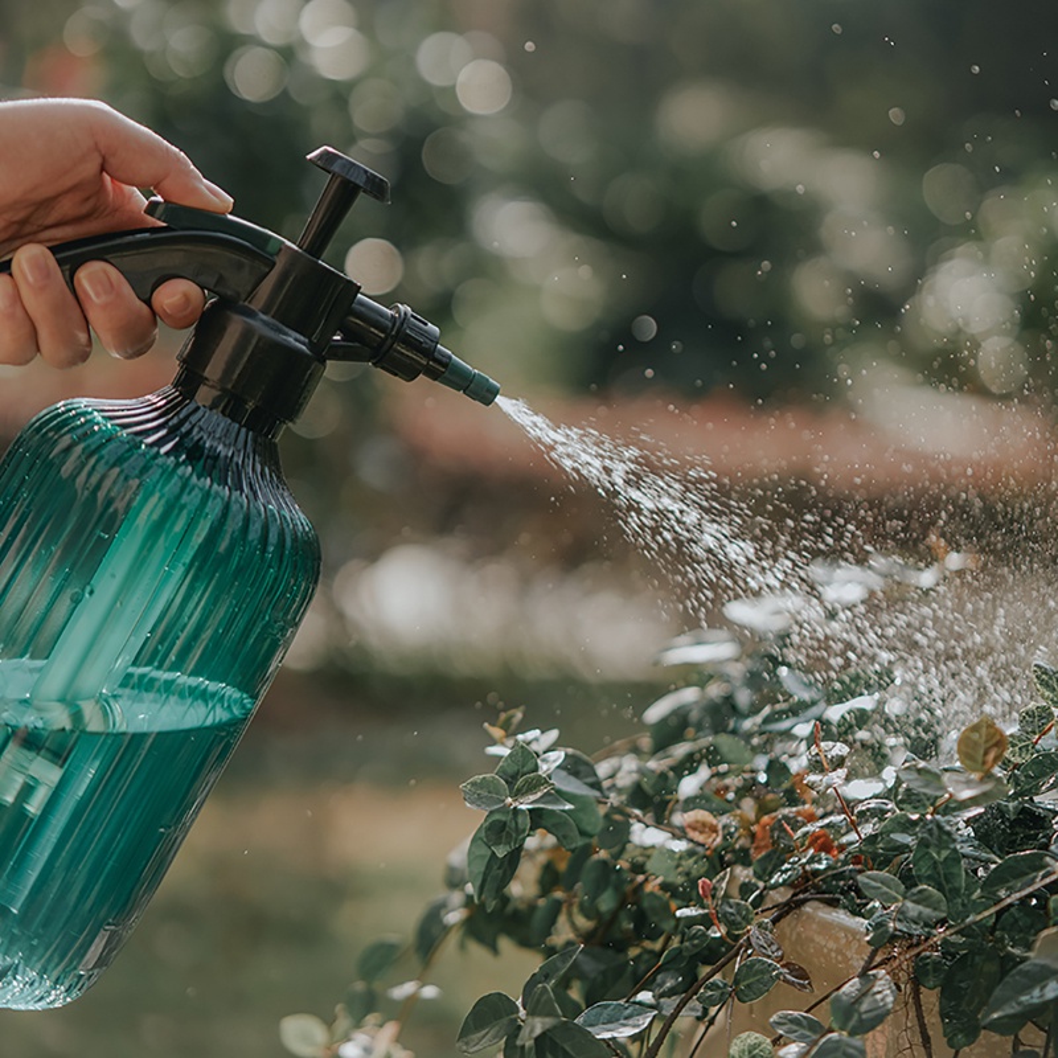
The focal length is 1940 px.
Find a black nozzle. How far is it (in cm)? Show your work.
Location: (407, 349)
Opposite edges: (345, 319), (499, 392)
Size in the image = sqrt((499 - 345)**2 + (392 - 319)**2) = 170 px
Physical size ~ 6.6 cm
Depth = focal length * physical size / size in the image = 1940 * 6.6 / 170 = 75.3 cm
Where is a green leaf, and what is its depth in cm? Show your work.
Location: (939, 860)
Opposite edges: (926, 820), (951, 902)
Size in the image = sqrt((951 - 926)**2 + (902 - 820)**2) = 86 px
Physical size ~ 2.8 cm
Depth = focal length * physical size / size in the image = 1940 * 2.8 / 86 = 63.2 cm
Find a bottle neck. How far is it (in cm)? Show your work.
Location: (247, 368)
Opposite edges: (188, 340), (308, 397)
Size in the image = sqrt((308 - 188)**2 + (397 - 340)**2) = 133 px
Physical size ~ 5.0 cm
Depth = focal length * physical size / size in the image = 1940 * 5.0 / 133 = 72.9 cm
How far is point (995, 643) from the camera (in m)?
0.813
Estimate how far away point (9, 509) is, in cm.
76.0
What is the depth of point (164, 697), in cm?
73.9
